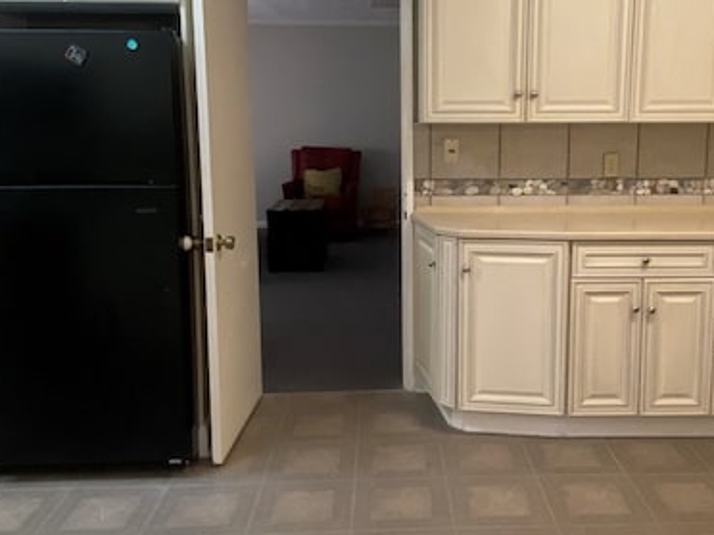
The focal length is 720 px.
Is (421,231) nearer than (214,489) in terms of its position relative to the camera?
No

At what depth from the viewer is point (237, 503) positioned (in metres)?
2.56

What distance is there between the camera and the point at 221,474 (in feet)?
9.07

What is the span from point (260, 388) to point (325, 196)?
449 centimetres

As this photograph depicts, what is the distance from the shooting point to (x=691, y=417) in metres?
2.87

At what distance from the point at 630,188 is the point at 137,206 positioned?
219 centimetres

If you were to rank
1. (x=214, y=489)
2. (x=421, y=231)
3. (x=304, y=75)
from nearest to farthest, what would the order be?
1. (x=214, y=489)
2. (x=421, y=231)
3. (x=304, y=75)

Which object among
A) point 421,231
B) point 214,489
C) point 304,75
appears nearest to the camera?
point 214,489

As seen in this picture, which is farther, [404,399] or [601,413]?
[404,399]

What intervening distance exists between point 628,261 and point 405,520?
128 centimetres

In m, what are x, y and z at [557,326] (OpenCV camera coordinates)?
(0.80, 0.24, 2.83)

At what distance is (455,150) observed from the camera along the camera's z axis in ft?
10.9

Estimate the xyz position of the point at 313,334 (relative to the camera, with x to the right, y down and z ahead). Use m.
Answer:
(-0.25, 0.40, 4.44)

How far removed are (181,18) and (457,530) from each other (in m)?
2.05

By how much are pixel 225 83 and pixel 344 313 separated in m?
2.41

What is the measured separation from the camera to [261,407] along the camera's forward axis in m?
3.37

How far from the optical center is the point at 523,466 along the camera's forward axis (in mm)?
2725

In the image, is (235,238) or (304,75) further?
(304,75)

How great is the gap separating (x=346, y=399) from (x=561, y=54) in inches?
71.9

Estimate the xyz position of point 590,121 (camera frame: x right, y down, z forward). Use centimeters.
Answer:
(101, -63, 301)

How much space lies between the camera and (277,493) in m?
2.61

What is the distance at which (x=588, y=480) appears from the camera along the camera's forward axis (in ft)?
8.54

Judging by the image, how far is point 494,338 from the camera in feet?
9.53
